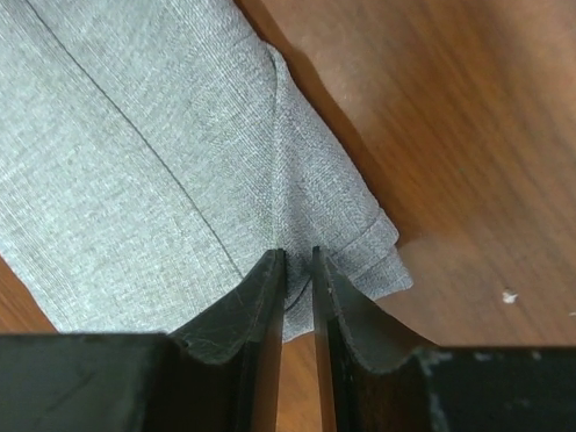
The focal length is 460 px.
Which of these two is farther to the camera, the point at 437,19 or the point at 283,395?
the point at 283,395

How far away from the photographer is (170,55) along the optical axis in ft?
0.497

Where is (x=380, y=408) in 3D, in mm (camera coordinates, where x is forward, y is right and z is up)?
(46, 9, -19)

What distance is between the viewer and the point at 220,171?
0.546 ft

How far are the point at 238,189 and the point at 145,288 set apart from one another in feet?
0.227

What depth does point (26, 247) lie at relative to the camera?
210mm

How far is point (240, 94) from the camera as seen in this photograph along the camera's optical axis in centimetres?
14.8

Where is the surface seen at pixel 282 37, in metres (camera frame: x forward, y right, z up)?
(0.146, -0.002, 0.057)

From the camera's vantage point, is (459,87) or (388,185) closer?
(459,87)

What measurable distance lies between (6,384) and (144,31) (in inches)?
5.59

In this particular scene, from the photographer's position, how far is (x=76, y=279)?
0.691 ft

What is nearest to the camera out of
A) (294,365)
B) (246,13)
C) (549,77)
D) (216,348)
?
(216,348)

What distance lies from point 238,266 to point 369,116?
78 mm

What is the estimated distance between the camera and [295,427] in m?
0.222

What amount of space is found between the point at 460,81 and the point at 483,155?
2.4 cm

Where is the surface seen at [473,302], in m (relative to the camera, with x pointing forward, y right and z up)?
(0.164, 0.067, -0.031)

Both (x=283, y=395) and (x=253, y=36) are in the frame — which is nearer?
(x=253, y=36)

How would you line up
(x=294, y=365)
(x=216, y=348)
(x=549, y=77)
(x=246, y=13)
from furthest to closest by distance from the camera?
(x=294, y=365)
(x=246, y=13)
(x=549, y=77)
(x=216, y=348)

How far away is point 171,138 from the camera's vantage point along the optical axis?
16.8 centimetres

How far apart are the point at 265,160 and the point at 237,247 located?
4.0cm

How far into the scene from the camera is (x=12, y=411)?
0.105ft

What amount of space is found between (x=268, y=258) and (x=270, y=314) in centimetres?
4.0

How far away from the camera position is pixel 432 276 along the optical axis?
0.541 ft
